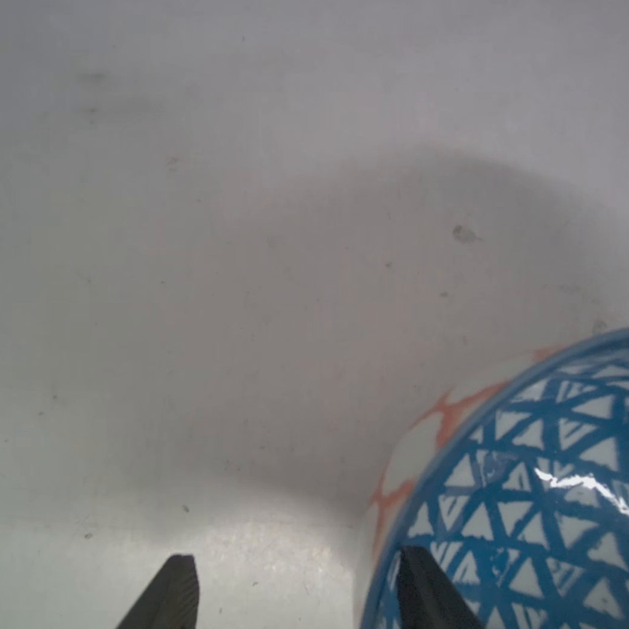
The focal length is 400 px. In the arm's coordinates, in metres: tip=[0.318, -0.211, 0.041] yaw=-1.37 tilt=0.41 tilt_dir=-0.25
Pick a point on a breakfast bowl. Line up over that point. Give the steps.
Breakfast bowl: at (620, 487)
Going straight down, the gripper lands at: (260, 506)
Error right in the image ≈ 0.108 m
Error up in the image ≈ 0.005 m
Image right, in the arm's axes = (cos(yaw), sin(yaw)) = (cos(-1.37), sin(-1.37)) = (0.199, -0.980)
Image up, in the arm's axes = (-sin(yaw), cos(yaw)) = (0.980, 0.199)
Move = error right * image right + error up * image up = 0.108 * (0.199, -0.980) + 0.005 * (0.980, 0.199) = (0.026, -0.105) m
Goal = tip + move = (0.318, -0.211) + (0.026, -0.105) = (0.344, -0.316) m
Distance to move = sqrt(0.026^2 + (-0.105)^2) = 0.108 m
Already lined up (within 0.02 m)? 0.108 >= 0.02, so no
